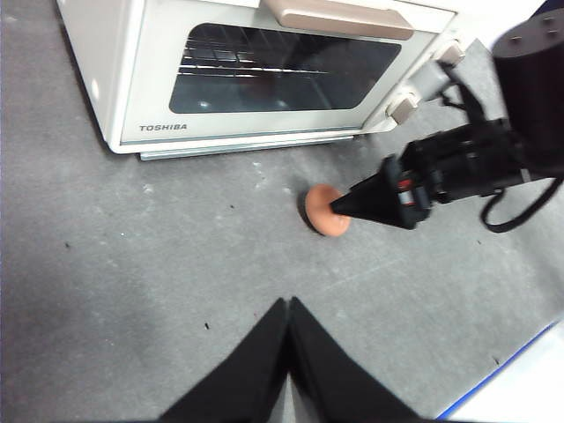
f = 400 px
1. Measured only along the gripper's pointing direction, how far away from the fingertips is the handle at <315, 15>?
191 millimetres
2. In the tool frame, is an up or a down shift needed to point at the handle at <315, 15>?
up
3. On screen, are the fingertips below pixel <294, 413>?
no
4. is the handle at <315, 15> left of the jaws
no
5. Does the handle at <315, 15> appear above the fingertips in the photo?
yes
